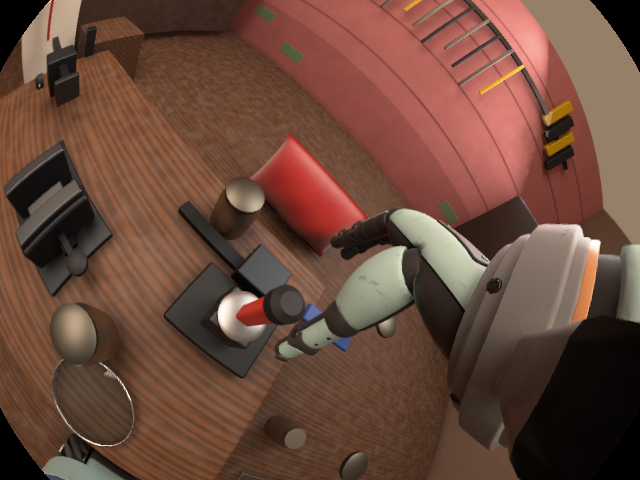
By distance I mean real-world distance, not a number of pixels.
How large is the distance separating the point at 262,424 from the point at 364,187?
4.553 ft

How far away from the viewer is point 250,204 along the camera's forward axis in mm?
368

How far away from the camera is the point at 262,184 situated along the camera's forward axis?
2.372ft

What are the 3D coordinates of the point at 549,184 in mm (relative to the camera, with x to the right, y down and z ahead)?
(1935, -468, 1054)

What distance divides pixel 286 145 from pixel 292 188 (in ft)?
0.569

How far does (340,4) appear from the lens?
94.1cm

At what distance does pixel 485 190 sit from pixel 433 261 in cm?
195.8

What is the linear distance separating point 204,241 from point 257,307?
0.274 metres

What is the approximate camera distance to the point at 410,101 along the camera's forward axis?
129.5 cm

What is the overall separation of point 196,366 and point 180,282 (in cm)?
16.0

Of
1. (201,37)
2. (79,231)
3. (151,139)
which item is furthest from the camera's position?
(201,37)

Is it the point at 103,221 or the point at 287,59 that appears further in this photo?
the point at 287,59

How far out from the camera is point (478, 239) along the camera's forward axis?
131.6 centimetres

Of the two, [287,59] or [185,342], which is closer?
[185,342]

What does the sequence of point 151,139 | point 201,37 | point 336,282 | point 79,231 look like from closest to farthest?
point 79,231 → point 151,139 → point 336,282 → point 201,37

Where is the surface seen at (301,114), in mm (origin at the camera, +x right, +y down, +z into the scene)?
(-126, -852, 1308)

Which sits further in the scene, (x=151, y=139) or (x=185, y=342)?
(x=151, y=139)

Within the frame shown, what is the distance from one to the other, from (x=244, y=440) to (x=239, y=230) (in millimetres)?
614

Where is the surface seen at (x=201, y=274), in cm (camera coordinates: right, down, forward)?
(-21.2, 6.2, 34.7)

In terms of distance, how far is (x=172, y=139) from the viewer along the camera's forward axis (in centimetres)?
43.1

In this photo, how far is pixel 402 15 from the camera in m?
0.863

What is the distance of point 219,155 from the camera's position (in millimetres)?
773

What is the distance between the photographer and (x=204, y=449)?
0.739 feet
